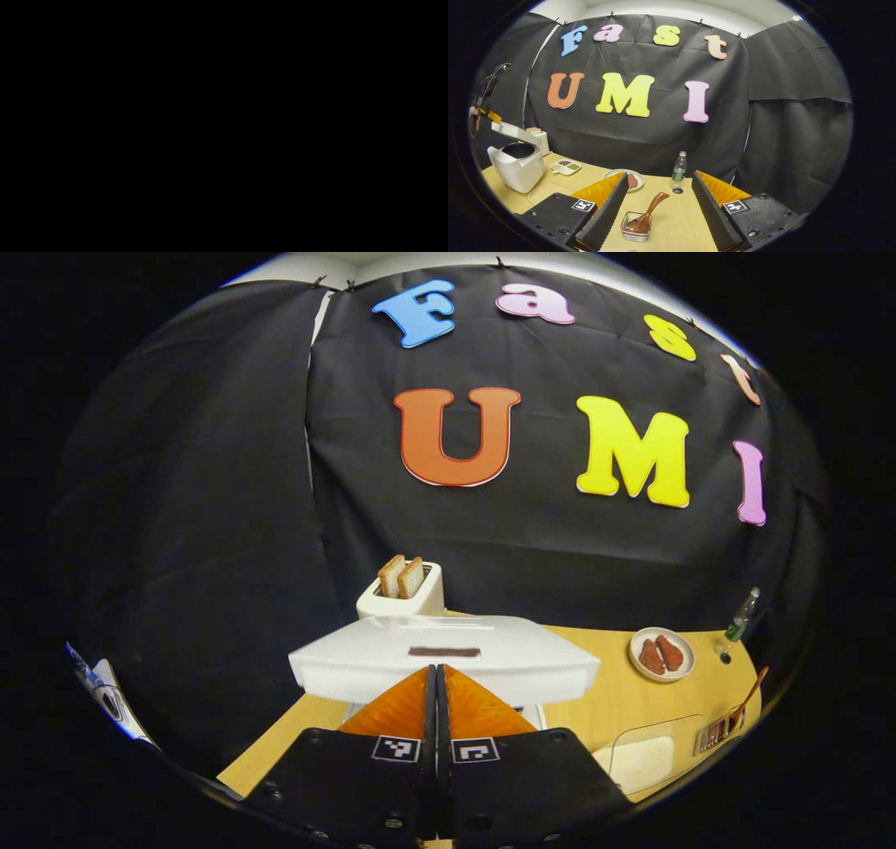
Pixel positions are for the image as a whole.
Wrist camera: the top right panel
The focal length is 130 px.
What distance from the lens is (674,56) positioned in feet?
2.777

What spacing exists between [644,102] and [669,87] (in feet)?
0.684

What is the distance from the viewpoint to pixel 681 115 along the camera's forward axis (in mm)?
872

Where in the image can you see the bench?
(679, 226)

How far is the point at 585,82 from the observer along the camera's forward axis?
0.718m

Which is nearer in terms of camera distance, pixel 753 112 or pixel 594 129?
pixel 594 129

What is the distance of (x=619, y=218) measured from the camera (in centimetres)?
31.3

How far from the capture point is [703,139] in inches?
36.00

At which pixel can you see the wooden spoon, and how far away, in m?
[647, 215], 0.269 m

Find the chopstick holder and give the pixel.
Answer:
(636, 236)

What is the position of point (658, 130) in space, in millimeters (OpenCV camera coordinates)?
(-84, 32, 851)

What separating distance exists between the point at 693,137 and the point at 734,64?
2.602 feet

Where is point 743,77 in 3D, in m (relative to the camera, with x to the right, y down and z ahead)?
(0.628, -0.466, 0.917)

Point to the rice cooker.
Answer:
(516, 169)

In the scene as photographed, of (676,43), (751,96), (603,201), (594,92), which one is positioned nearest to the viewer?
(603,201)

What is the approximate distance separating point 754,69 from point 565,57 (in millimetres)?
1603

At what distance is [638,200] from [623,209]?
0.090 m

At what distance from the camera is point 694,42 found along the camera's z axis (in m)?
0.854

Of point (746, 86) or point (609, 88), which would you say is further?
point (746, 86)

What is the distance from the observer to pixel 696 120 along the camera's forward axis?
890 mm

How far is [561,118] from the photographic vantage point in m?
0.684
